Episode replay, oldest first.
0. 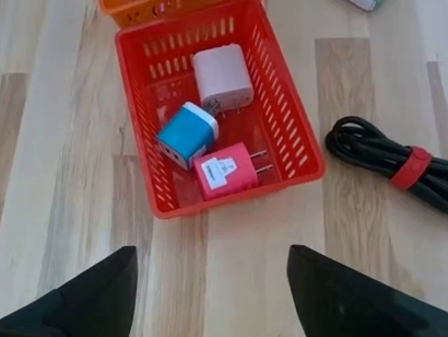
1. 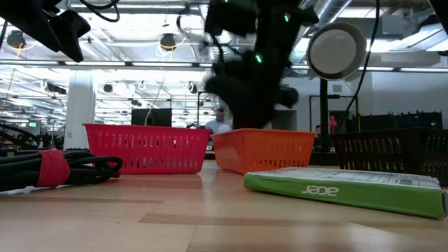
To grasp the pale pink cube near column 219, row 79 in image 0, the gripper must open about 0.04 m.
